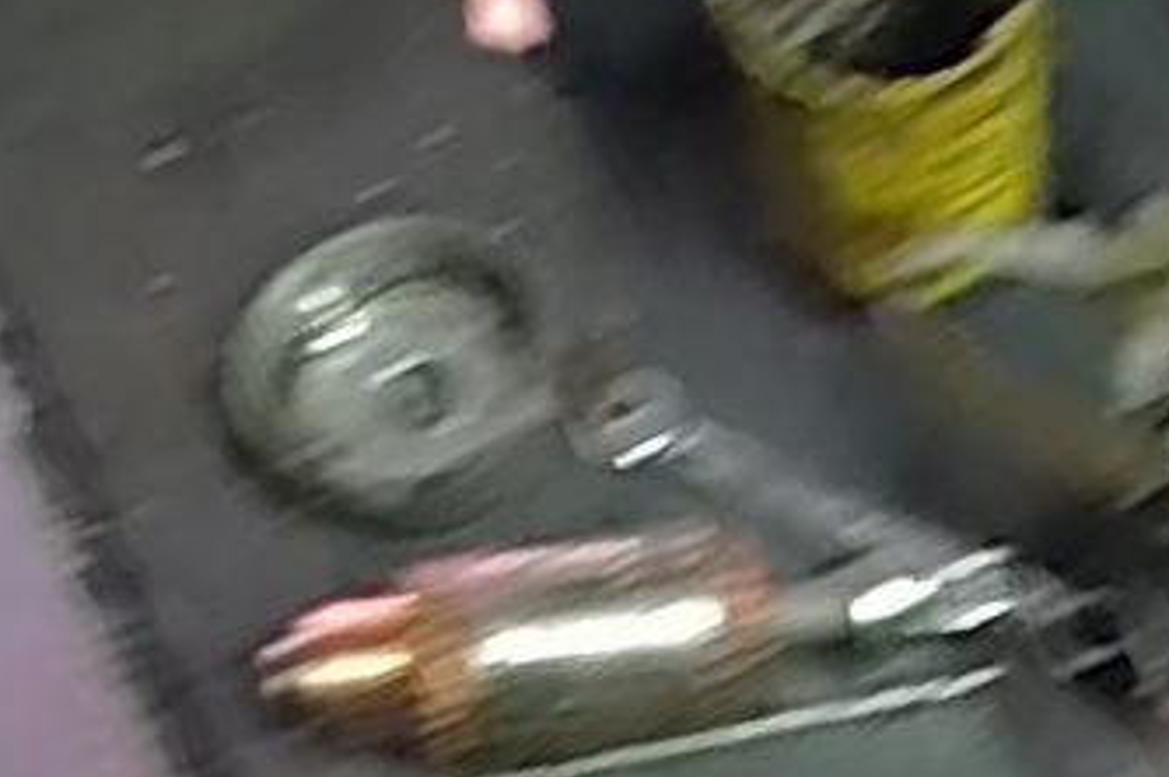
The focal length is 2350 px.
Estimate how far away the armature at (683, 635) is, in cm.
58.3
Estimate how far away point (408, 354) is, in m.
0.609
